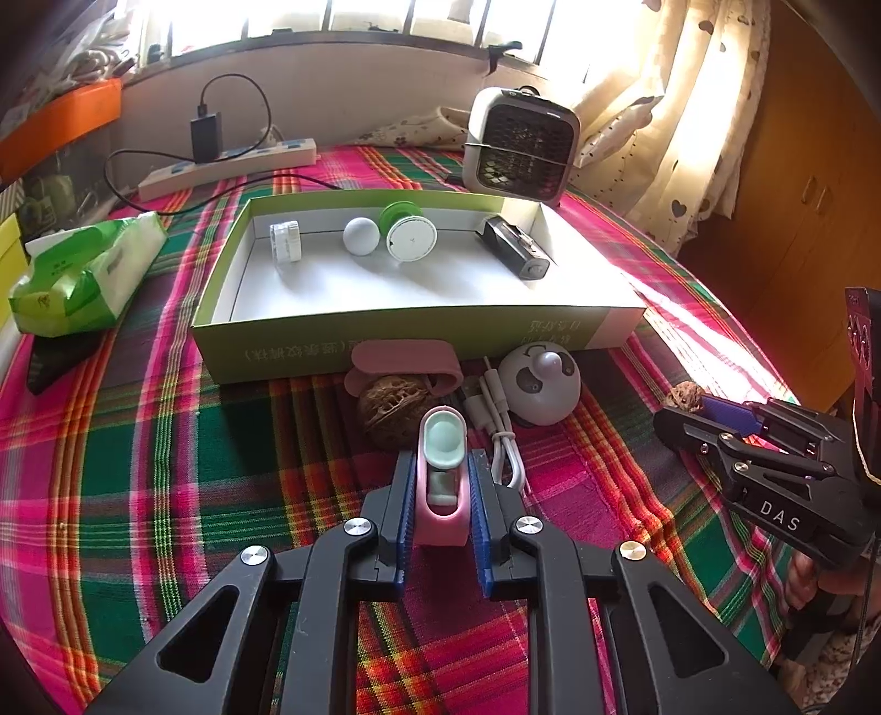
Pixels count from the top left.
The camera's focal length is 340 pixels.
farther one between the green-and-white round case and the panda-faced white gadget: green-and-white round case
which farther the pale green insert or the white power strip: white power strip
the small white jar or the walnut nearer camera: walnut
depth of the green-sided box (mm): 139
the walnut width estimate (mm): 31
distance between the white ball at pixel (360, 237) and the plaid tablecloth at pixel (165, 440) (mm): 167
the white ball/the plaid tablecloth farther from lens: white ball
